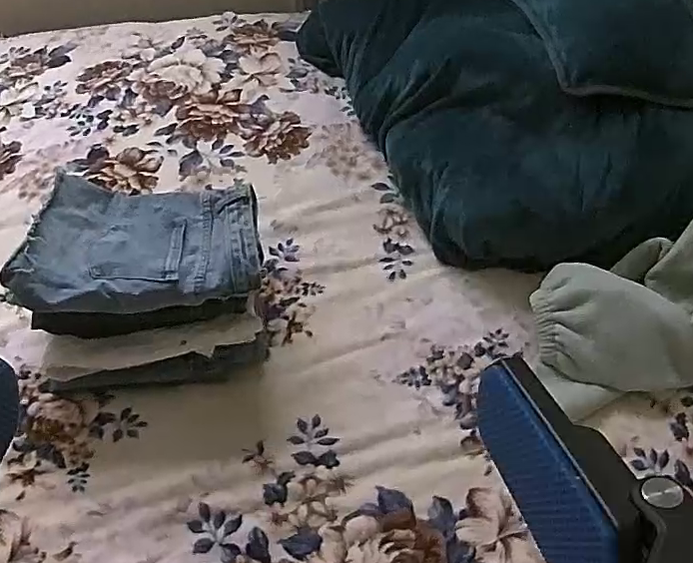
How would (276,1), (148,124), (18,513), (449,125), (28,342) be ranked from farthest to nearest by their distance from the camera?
(276,1), (148,124), (449,125), (28,342), (18,513)

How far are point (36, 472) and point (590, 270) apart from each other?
0.869 meters

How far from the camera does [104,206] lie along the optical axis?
846 millimetres

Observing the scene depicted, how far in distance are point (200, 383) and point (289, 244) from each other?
309 mm

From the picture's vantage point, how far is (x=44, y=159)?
113.9 cm

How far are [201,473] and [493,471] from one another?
39.7 cm

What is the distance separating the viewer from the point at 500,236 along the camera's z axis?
3.222ft

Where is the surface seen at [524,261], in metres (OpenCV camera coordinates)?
(0.309, -0.028, 1.033)

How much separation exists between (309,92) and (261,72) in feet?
0.465

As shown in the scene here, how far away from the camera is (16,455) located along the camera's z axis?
74.2 centimetres

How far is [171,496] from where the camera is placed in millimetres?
749

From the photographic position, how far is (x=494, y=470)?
2.673ft

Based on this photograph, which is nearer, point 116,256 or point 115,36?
point 116,256

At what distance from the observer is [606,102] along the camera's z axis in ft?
3.170

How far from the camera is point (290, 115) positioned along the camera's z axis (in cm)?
127.9

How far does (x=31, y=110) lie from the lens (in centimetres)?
124.7

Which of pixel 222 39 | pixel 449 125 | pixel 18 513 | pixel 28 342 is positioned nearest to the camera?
pixel 18 513

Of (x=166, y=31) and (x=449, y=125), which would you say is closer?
(x=449, y=125)

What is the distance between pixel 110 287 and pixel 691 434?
895mm

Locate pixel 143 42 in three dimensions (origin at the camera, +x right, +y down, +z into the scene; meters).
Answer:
(-0.525, -0.624, 1.455)

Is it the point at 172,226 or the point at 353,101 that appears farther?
the point at 353,101

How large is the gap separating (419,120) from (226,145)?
0.398m

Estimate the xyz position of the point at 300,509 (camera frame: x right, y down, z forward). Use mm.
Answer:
(-51, 298, 760)
